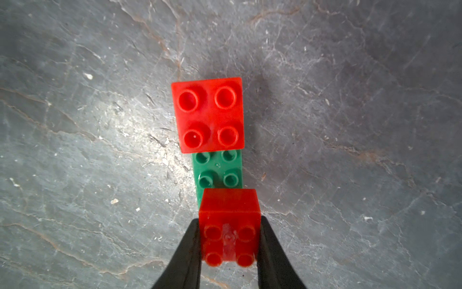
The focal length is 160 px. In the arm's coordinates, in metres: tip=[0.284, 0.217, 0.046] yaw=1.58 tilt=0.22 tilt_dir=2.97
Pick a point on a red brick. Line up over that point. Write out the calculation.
Red brick: at (228, 204)
Where the gripper would land: (228, 232)
Gap right in the image ≈ -0.001 m
Gap up in the image ≈ 0.020 m
Image right, in the arm's axes = (cos(yaw), sin(yaw)) = (cos(1.58), sin(1.58)) = (-0.009, 1.000)
Image up, in the arm's axes = (-sin(yaw), cos(yaw)) = (-1.000, -0.009)
Move = gap right * image right + gap up * image up = -0.001 * (-0.009, 1.000) + 0.020 * (-1.000, -0.009) = (-0.020, -0.001) m
New position = tip + move = (0.284, 0.217) + (-0.020, -0.001) = (0.264, 0.216) m
Distance to move = sqrt((-0.020)^2 + (-0.001)^2) = 0.02002 m
Lined up already (within 0.02 m)? 0.02002 >= 0.02, so no
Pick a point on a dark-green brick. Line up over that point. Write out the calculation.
Dark-green brick: at (217, 170)
Where the gripper would land: (228, 232)
Gap right in the image ≈ -0.007 m
Gap up in the image ≈ 0.031 m
Image right, in the arm's axes = (cos(yaw), sin(yaw)) = (cos(1.58), sin(1.58)) = (-0.009, 1.000)
Image up, in the arm's axes = (-sin(yaw), cos(yaw)) = (-1.000, -0.009)
Move = gap right * image right + gap up * image up = -0.007 * (-0.009, 1.000) + 0.031 * (-1.000, -0.009) = (-0.031, -0.007) m
New position = tip + move = (0.284, 0.217) + (-0.031, -0.007) = (0.253, 0.210) m
Distance to move = sqrt((-0.031)^2 + (-0.007)^2) = 0.032 m
Lined up already (within 0.02 m)? 0.032 >= 0.02, so no
